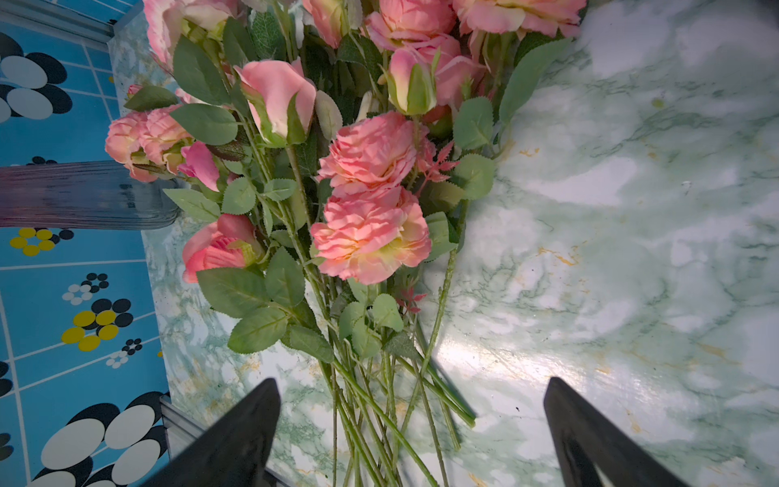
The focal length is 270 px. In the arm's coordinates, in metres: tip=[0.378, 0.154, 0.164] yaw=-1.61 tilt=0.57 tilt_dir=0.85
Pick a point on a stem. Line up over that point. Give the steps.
Stem: pixel (336, 364)
Where the gripper would land: (487, 282)
Gap right in the picture ≈ -0.126 m
Gap up in the picture ≈ -0.080 m
Picture right, in the arm's axes = (cos(yaw), sin(yaw)) = (cos(-1.61), sin(-1.61)) = (-0.039, -0.999)
Picture up, in the arm's axes = (-sin(yaw), cos(yaw)) = (0.999, -0.039)
Move = gap right · picture right + gap up · picture up = -0.126 · (-0.039, -0.999) + (-0.080) · (0.999, -0.039) = (-0.075, 0.129) m
Target = tip + move = (0.378, 0.154) + (-0.075, 0.129) = (0.303, 0.283) m
Length of the move = √((-0.075)² + 0.129²) = 0.149 m
Already lined up (within 0.02 m)? 0.149 ≥ 0.02, so no
